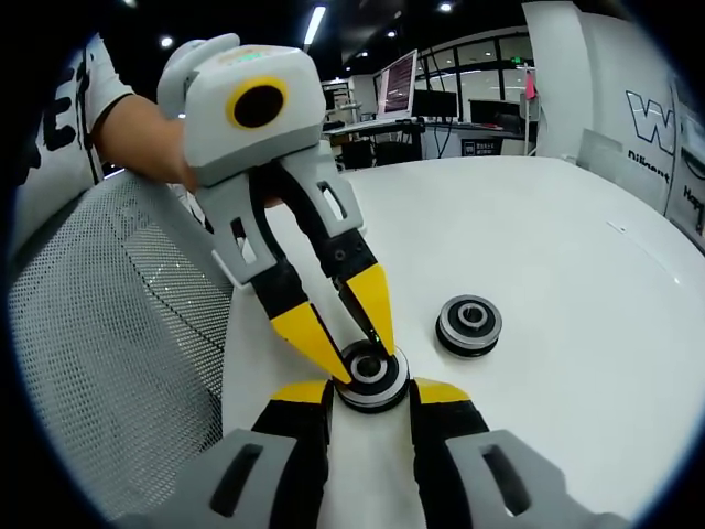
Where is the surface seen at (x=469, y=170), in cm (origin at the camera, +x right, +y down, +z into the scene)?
(24.5, -22.9, 46.0)

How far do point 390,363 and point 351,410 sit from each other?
0.117ft

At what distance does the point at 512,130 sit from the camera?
169.7cm

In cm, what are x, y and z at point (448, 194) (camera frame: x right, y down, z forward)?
(13.8, -12.2, 34.3)

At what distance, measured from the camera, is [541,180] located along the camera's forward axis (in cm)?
39.7

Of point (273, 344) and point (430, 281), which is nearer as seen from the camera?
point (273, 344)

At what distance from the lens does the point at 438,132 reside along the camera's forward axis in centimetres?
170.7

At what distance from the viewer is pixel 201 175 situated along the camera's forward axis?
0.246 ft

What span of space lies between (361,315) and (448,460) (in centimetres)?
8.2

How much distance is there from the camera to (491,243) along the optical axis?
22.1 centimetres

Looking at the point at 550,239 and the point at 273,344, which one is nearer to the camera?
the point at 273,344

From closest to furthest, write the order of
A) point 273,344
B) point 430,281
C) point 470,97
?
point 273,344 → point 430,281 → point 470,97

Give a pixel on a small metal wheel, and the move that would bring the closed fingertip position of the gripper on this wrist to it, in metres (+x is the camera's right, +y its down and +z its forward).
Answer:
(370, 377), offset (0.000, -0.008, -0.017)

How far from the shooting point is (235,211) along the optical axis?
96 millimetres

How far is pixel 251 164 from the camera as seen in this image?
90 mm

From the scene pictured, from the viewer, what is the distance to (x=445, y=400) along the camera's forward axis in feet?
0.267

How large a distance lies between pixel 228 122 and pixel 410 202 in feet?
0.972

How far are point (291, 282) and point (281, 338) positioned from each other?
77 mm
